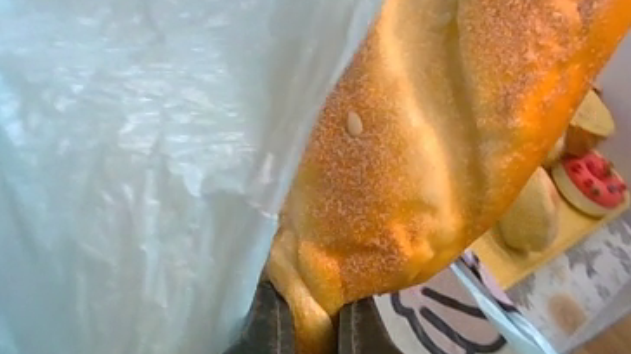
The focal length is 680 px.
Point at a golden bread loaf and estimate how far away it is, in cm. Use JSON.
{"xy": [500, 70], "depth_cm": 11.3}
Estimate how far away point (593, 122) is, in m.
0.59
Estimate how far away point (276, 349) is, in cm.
10.4
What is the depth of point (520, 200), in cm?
48.5
